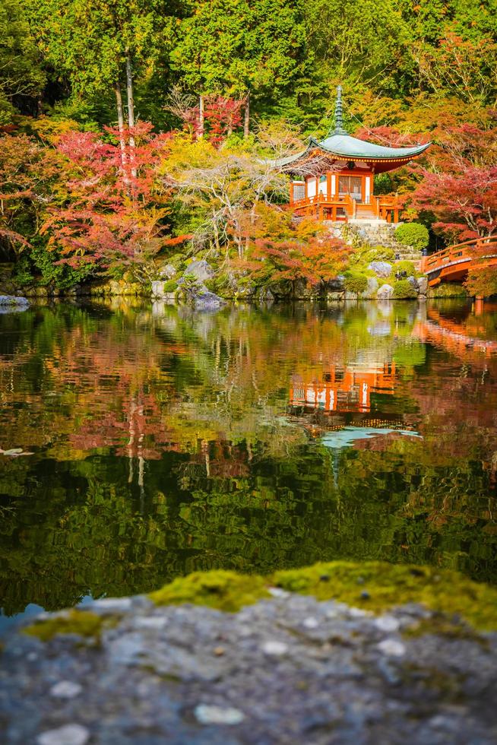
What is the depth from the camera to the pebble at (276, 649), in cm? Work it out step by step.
Opposite edges: (262, 647), (288, 650)
Physical size across the line of sight ~ 6.8 cm
Apparent size = sqrt((288 - 262)**2 + (650 - 647)**2) = 26 px
Focal length ~ 640 px
Distance from the camera = focal length * physical size / apparent size = 640 * 6.8 / 26 = 167.4 cm
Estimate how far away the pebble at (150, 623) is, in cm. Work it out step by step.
Opposite edges: (137, 622), (166, 622)
Physical size across the line of sight ~ 8.0 cm
Apparent size = 166 - 137 = 29 px
Distance from the camera = focal length * physical size / apparent size = 640 * 8.0 / 29 = 176.6 cm
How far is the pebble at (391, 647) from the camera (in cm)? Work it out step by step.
Opposite edges: (377, 645), (405, 649)
Physical size across the line of sight ~ 7.4 cm
Apparent size = sqrt((405 - 377)**2 + (649 - 645)**2) = 28 px
Distance from the camera = focal length * physical size / apparent size = 640 * 7.4 / 28 = 169.1 cm
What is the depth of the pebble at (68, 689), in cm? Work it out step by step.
Opposite edges: (50, 689), (81, 690)
Physical size across the line of sight ~ 7.1 cm
Apparent size = sqrt((81 - 50)**2 + (690 - 689)**2) = 31 px
Distance from the camera = focal length * physical size / apparent size = 640 * 7.1 / 31 = 146.6 cm
